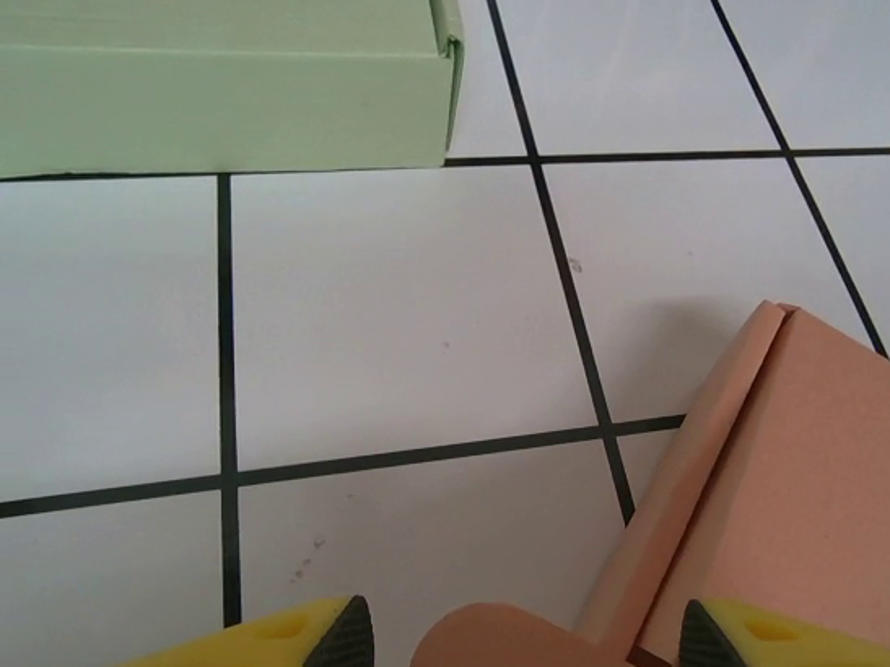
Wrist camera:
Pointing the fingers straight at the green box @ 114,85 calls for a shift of 4.2 in left and 2.8 in up.
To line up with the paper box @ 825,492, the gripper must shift right.
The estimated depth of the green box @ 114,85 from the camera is 6.5 in.
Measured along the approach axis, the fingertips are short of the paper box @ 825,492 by 1.7 in.
